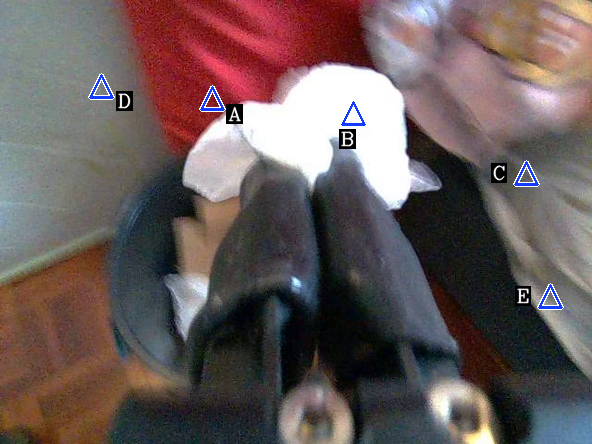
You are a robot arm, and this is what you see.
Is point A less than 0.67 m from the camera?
yes
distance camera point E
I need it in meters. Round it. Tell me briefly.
Around 0.40 m.
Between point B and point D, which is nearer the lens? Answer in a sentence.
Point B is closest.
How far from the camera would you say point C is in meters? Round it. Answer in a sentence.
The camera is 0.32 m from point C.
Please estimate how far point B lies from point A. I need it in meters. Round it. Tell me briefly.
roughly 0.25 m
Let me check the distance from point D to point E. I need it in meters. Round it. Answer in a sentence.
I get 0.54 m.
